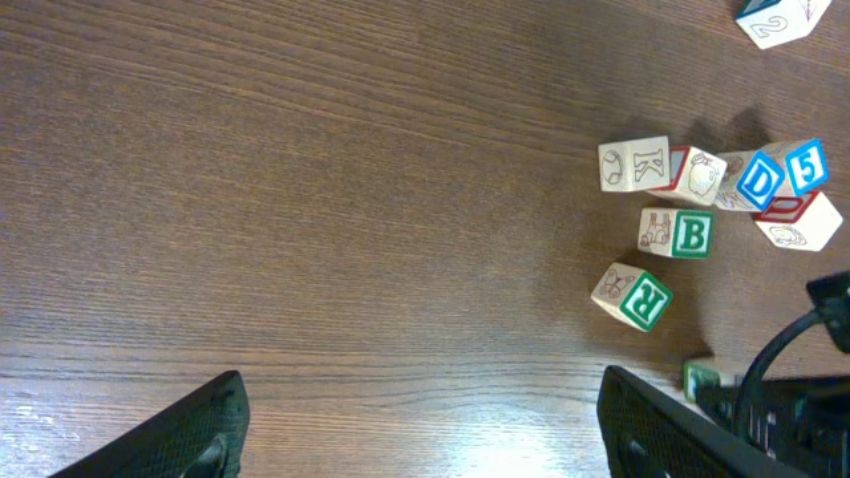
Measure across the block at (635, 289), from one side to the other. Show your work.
True size ≈ 3.4 cm
Opposite edges: (617, 317), (647, 272)
Apparent size = √((647 - 617)² + (317 - 272)²) = 54 px
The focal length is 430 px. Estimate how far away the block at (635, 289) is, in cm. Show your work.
Distance from the camera = focal length · true size / apparent size = 430 · 3.4 / 54 = 27.1 cm
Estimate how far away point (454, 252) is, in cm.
27.2
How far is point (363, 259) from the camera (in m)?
0.260
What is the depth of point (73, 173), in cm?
22.2
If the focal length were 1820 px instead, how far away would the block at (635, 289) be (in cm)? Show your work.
Distance from the camera = focal length · true size / apparent size = 1820 · 3.4 / 54 = 114.6 cm
